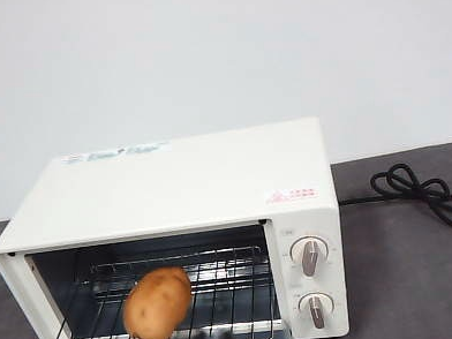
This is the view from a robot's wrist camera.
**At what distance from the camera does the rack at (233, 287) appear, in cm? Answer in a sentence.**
The rack at (233, 287) sits 65.2 cm from the camera.

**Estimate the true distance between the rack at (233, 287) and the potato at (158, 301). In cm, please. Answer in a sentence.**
The segment joining the rack at (233, 287) and the potato at (158, 301) has a length of 13.7 cm.

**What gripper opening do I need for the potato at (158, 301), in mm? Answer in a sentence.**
Side to side, the width of the potato at (158, 301) is about 60 mm.

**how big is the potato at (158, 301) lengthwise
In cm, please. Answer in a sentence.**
The length of the potato at (158, 301) is about 9.2 cm.

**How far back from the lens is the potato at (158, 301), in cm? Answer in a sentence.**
The distance from the camera to the potato at (158, 301) is 54.2 cm.

